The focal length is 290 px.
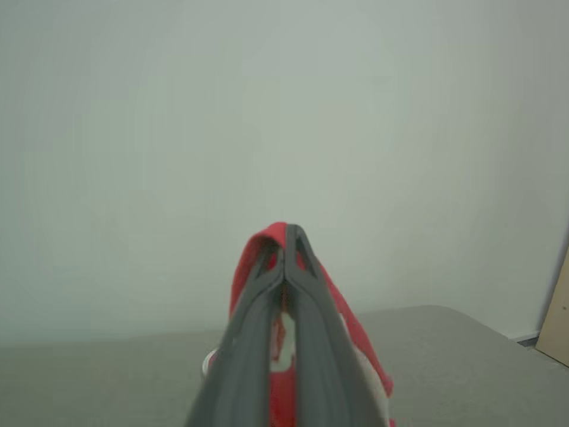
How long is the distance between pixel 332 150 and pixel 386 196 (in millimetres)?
197

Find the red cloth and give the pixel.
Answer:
(256, 249)

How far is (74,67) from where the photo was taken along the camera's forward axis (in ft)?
1.567

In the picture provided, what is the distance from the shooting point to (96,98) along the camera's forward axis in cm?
49.7

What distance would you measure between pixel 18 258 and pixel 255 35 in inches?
23.85

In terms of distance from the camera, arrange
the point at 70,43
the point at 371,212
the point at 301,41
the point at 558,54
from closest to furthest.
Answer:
the point at 70,43, the point at 301,41, the point at 371,212, the point at 558,54

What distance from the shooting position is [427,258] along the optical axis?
0.841 m

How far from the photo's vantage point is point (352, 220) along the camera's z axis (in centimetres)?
72.9

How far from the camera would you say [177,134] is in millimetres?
555

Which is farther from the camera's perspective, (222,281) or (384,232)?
(384,232)

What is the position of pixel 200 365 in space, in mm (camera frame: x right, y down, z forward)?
(-109, 198, 359)

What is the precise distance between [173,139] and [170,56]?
0.148 m

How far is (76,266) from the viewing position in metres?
0.519

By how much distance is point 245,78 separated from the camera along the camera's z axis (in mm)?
582

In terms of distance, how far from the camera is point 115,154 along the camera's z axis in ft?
1.711

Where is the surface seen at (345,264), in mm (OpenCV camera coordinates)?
(159, 132, 740)

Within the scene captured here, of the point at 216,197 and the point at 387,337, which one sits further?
the point at 216,197

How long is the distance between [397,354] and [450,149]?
60.6cm
